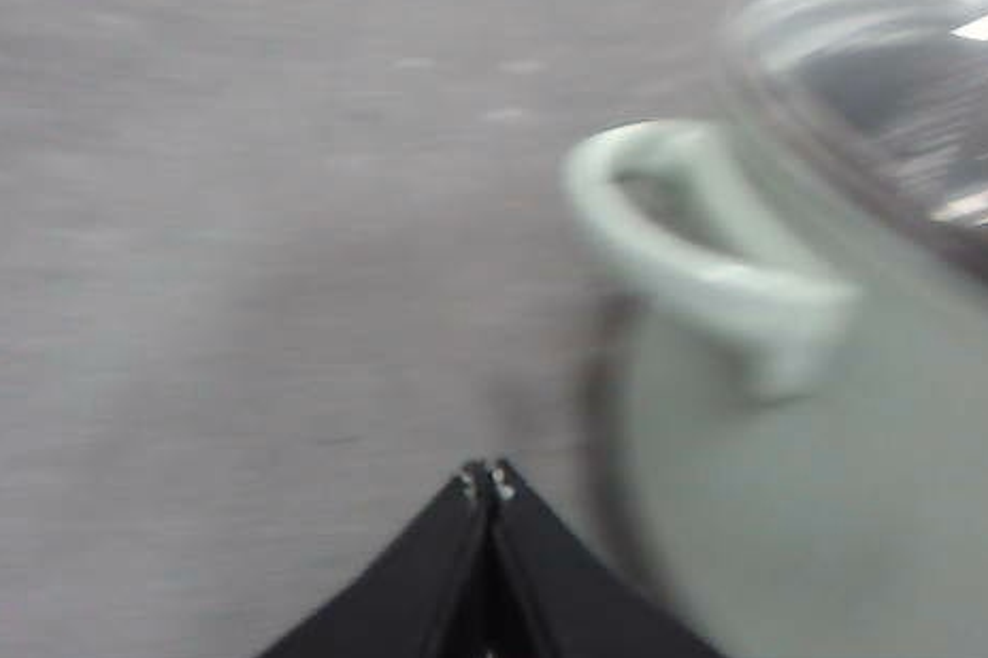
Input: right of the claw: the lid? Return a boolean.
Output: true
Input: How far forward must the end effector still travel before its fingertips draw level with the lid (millimeters)?
Output: Roughly 193 millimetres ahead of the tips.
Input: up or down, end-effector frame, gripper line to the lid, how far
[millimeters]
Output: Offset is 27 millimetres up.
